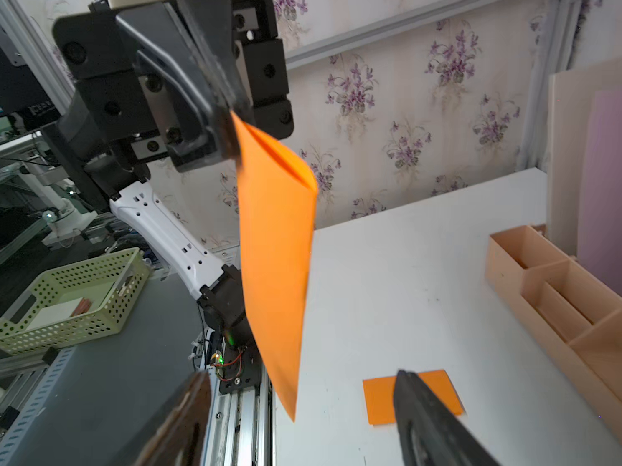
How far from the tips of my gripper is the paper at <278, 190>? ~6.6 centimetres
